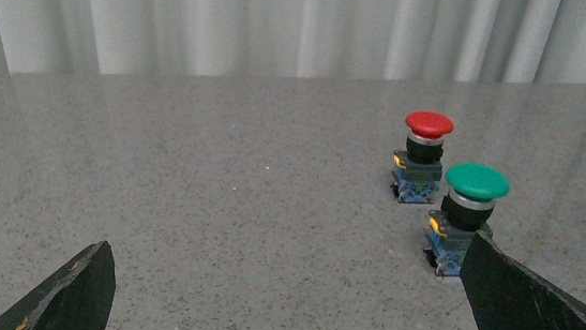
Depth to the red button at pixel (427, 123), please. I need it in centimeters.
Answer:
35.0 cm
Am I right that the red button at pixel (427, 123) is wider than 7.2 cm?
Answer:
no
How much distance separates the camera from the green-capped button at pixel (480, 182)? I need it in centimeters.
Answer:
27.5 cm
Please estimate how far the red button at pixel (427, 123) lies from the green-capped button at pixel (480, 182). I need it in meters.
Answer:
0.087 m
